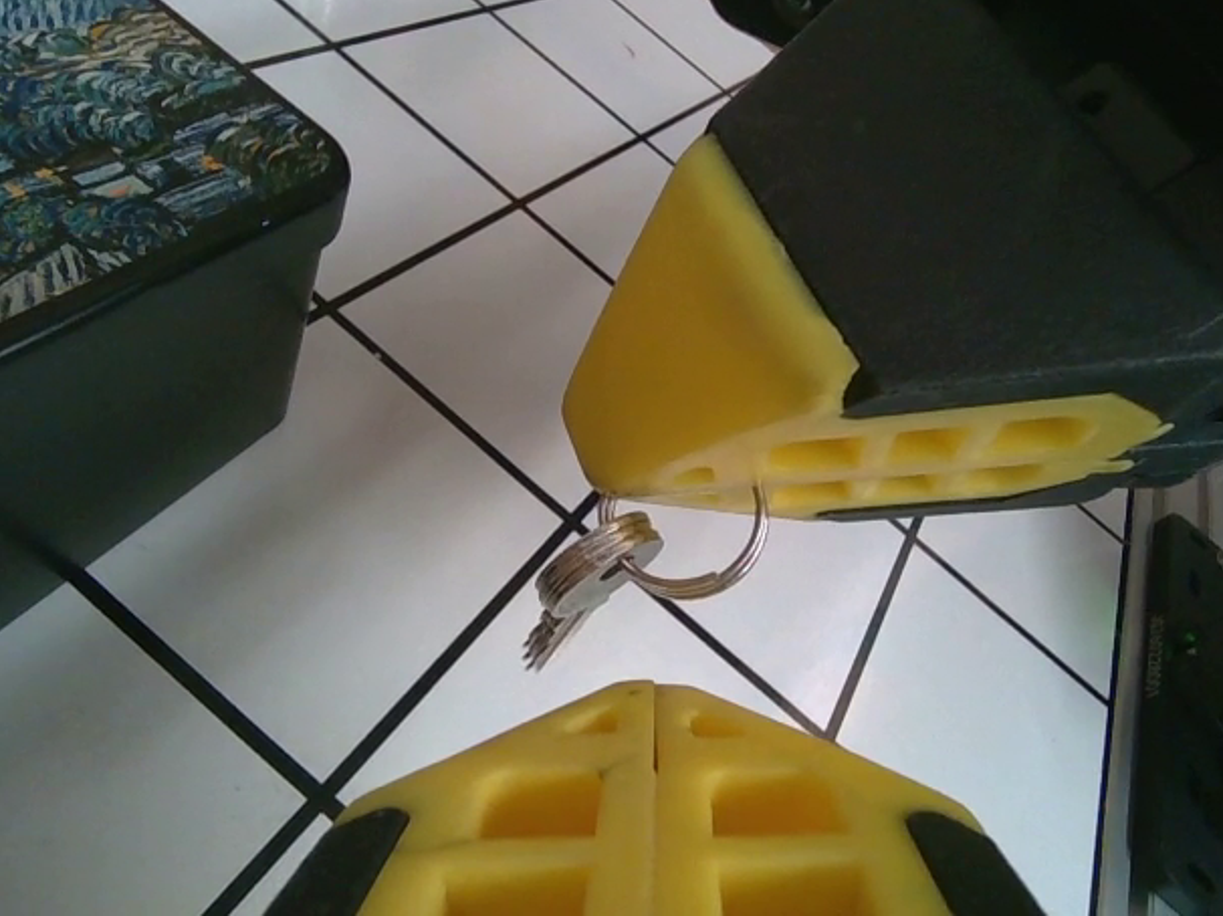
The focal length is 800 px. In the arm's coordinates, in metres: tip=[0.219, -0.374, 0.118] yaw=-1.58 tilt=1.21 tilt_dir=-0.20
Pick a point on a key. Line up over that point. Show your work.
Key: pixel (584, 598)
Where the gripper would land: (418, 893)
Error right in the image ≈ -0.011 m (measured parallel to the ground, though from here the point appears right of the landing spot)
Error up in the image ≈ 0.013 m
Image right, in the arm's axes = (cos(yaw), sin(yaw)) = (cos(-1.58), sin(-1.58)) = (-0.009, -1.000)
Image up, in the arm's axes = (-sin(yaw), cos(yaw)) = (1.000, -0.009)
Move = error right × image right + error up × image up = -0.011 × (-0.009, -1.000) + 0.013 × (1.000, -0.009) = (0.013, 0.011) m
Goal = tip + move = (0.219, -0.374) + (0.013, 0.011) = (0.232, -0.363) m
Length of the move = √(0.013² + 0.011²) = 0.017 m
Lined up before moving (within 0.02 m)? 0.017 < 0.02, so yes
